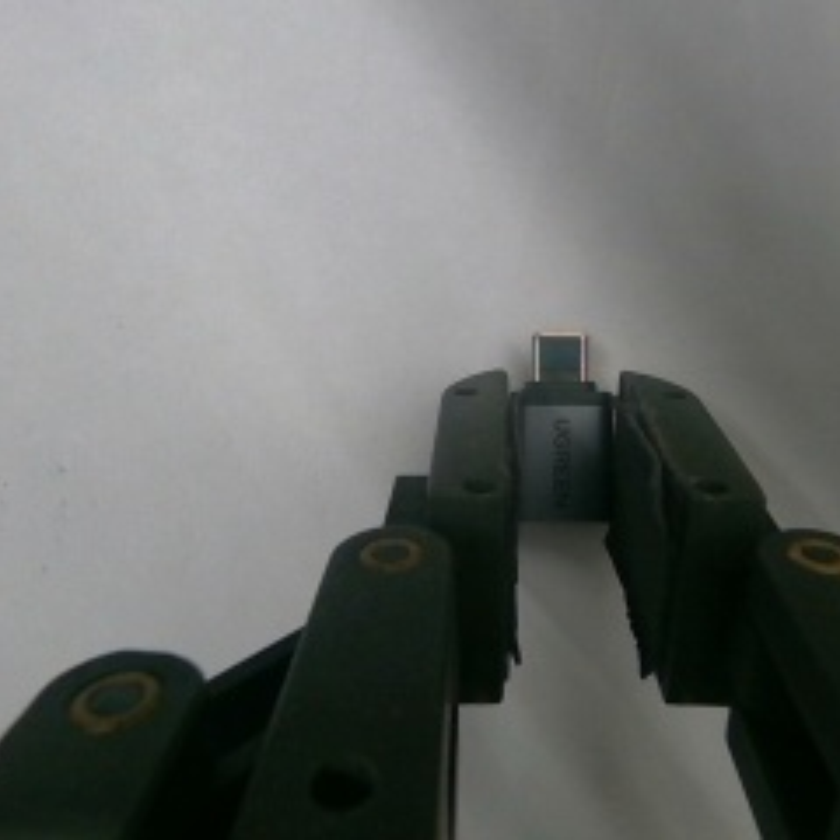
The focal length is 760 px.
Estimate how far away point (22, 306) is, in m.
0.120
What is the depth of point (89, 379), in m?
0.119
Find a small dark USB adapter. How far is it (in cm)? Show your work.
Position in the image: (561, 411)
Endpoints: (519, 427), (610, 427)
Span in the image = 610 − 519 = 91 px
Physical span ≈ 1.1 cm
Depth = focal length × physical span / span in the image = 760 × 1.1 / 91 = 9.2 cm
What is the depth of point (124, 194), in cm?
12.0
